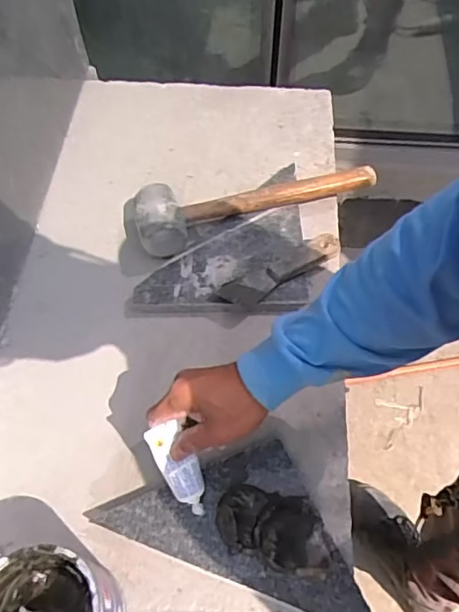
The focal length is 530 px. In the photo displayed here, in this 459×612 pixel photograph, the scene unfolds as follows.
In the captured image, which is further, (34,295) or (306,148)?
(306,148)

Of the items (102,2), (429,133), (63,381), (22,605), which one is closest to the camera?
(22,605)

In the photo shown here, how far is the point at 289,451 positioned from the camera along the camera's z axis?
57.9cm

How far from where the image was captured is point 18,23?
26.66 inches

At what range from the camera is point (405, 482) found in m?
1.274

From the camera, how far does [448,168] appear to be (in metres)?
1.354

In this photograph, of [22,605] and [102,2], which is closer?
[22,605]

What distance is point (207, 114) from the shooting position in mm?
895

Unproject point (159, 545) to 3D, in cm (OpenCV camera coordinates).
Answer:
(-6.8, 23.5, 52.0)

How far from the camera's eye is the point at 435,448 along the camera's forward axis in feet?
4.364

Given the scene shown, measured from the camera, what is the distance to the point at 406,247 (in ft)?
1.311

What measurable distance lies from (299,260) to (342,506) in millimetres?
296

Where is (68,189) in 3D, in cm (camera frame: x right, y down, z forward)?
(-24.1, -17.5, 80.4)

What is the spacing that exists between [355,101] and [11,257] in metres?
1.752

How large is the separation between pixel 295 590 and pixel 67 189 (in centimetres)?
61.8

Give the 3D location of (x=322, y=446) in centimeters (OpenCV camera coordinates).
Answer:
(10.4, 15.7, 59.1)

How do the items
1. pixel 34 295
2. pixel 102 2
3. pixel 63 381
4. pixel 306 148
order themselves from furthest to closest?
1. pixel 102 2
2. pixel 306 148
3. pixel 34 295
4. pixel 63 381

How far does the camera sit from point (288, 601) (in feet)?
1.628

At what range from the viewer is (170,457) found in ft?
1.669

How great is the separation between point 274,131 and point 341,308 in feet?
1.703

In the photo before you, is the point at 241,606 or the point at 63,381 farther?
the point at 63,381

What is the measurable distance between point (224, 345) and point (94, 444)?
0.191m

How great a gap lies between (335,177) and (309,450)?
1.232 feet
